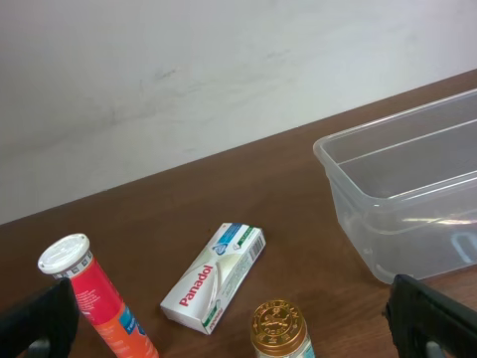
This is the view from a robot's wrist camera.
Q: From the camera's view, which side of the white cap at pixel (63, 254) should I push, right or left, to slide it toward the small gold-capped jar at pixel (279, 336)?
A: left
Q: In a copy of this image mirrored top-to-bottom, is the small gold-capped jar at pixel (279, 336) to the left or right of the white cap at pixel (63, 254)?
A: right
